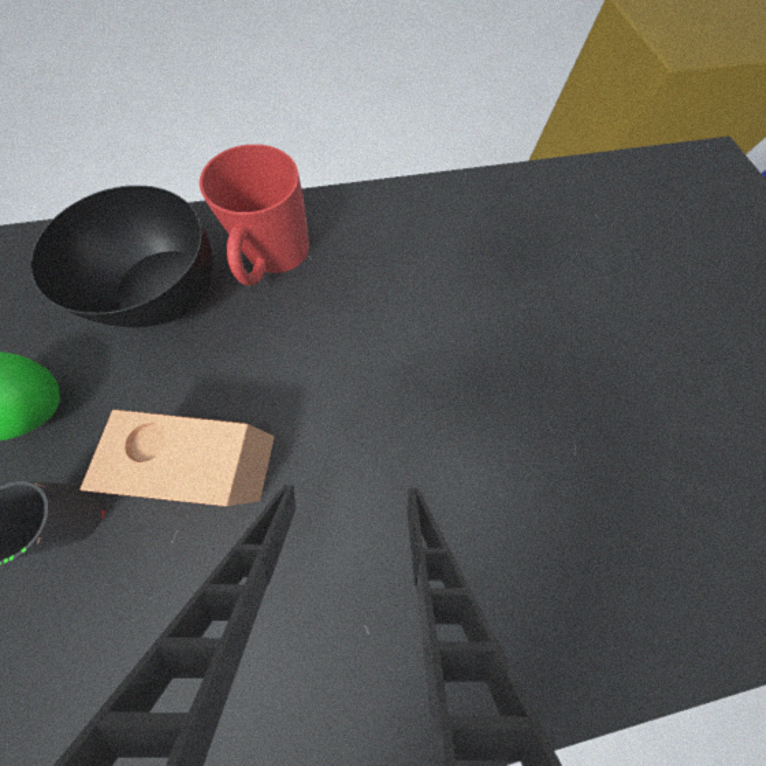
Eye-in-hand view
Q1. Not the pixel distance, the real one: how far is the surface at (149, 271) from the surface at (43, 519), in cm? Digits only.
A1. 22.2

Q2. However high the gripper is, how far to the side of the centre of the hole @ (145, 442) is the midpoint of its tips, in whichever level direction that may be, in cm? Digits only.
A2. 14.2

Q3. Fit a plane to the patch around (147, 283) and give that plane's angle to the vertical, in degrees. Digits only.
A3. 90

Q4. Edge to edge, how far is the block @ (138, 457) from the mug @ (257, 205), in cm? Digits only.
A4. 12.1

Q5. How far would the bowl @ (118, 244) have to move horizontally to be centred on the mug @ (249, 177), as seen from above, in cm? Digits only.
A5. 11.5

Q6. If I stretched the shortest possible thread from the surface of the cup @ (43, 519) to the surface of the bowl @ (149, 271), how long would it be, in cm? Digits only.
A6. 11.6

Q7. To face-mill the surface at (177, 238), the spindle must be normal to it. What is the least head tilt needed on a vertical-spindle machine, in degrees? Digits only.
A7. 55

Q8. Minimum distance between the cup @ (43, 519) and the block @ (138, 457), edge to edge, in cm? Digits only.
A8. 2.7

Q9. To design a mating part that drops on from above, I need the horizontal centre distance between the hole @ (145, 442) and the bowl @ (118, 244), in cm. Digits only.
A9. 16.4

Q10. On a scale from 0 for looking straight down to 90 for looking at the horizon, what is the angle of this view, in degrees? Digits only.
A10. 19

